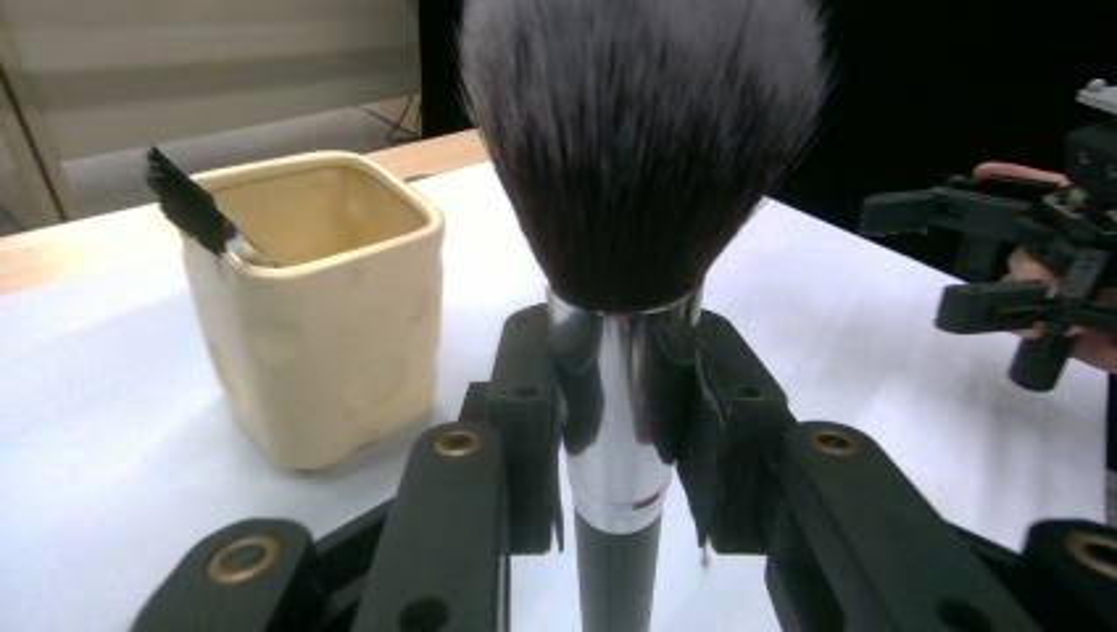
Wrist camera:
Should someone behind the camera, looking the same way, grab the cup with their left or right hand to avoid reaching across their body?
Left.
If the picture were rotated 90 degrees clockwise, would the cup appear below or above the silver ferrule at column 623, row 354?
Above.
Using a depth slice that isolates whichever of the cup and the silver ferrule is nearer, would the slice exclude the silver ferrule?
No.
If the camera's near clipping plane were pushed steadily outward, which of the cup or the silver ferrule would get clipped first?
The silver ferrule.
